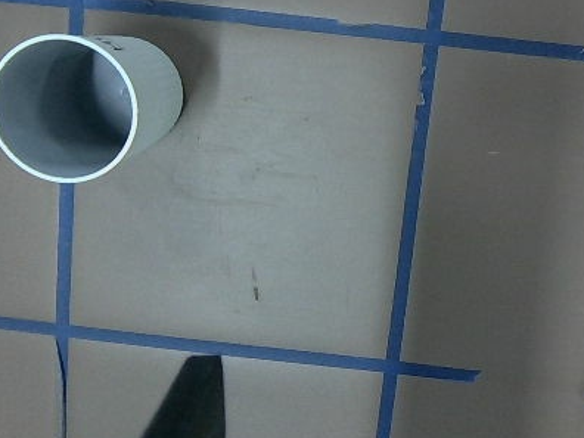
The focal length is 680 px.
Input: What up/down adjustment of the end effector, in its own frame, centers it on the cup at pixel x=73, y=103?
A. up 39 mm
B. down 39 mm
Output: A
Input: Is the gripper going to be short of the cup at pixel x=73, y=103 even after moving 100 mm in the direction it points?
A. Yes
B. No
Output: A
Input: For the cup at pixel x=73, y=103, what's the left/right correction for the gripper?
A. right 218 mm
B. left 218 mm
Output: B
